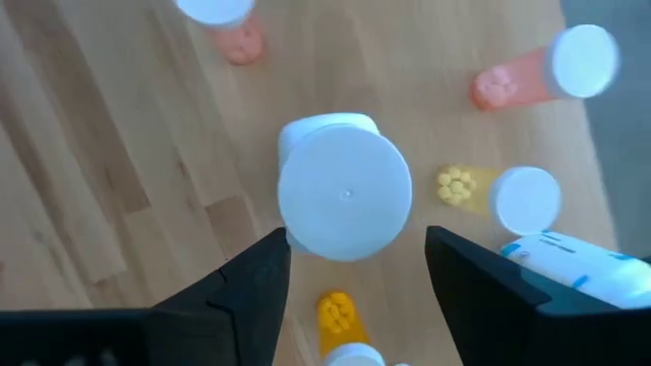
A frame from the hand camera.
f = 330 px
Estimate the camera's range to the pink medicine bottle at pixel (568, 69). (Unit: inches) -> 4.7 inches
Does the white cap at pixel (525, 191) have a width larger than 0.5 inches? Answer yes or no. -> yes
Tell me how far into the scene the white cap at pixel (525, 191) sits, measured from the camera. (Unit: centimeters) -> 12.2 centimeters
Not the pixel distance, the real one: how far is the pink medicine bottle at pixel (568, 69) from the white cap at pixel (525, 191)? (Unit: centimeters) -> 4.7 centimeters
